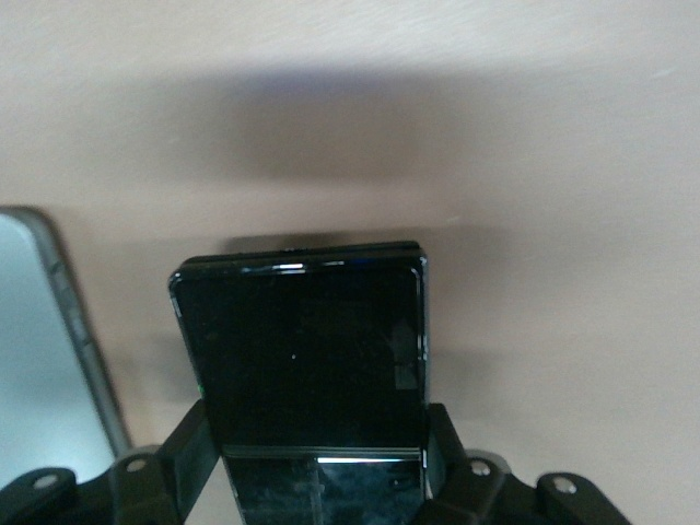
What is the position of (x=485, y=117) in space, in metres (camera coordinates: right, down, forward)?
(0.038, -0.042, 0.122)

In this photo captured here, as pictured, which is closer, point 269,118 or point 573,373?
point 269,118

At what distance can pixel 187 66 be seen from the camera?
12.2 cm

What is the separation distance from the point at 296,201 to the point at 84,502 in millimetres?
98

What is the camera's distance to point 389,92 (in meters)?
0.12

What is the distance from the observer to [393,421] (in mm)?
132

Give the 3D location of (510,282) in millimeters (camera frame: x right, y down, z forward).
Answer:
(53, 6, 142)

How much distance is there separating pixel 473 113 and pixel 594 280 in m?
0.07

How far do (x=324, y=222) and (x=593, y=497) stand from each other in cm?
10.2

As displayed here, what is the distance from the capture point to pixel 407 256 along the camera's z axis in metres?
0.11

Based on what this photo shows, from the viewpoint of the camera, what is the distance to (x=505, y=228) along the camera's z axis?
134 millimetres

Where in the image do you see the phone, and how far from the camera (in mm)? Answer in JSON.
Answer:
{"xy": [301, 350], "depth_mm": 124}

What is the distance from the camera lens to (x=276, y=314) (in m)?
0.12

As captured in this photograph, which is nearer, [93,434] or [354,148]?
[354,148]

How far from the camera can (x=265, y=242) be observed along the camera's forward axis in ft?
0.46

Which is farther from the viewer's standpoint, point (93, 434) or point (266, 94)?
point (93, 434)

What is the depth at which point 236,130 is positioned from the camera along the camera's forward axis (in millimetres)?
128

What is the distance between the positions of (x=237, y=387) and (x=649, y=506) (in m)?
0.18
